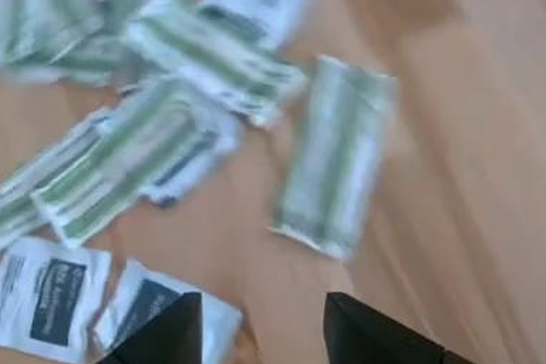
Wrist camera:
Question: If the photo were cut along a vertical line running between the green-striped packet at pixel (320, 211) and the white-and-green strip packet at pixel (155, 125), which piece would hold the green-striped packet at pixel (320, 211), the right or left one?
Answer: right

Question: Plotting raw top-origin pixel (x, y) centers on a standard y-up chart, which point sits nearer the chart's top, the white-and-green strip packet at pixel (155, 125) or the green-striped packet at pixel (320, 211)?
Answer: the green-striped packet

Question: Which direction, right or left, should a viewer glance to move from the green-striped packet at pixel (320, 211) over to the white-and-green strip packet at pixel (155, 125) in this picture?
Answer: left

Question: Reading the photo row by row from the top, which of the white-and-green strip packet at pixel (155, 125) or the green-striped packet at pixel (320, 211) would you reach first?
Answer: the white-and-green strip packet

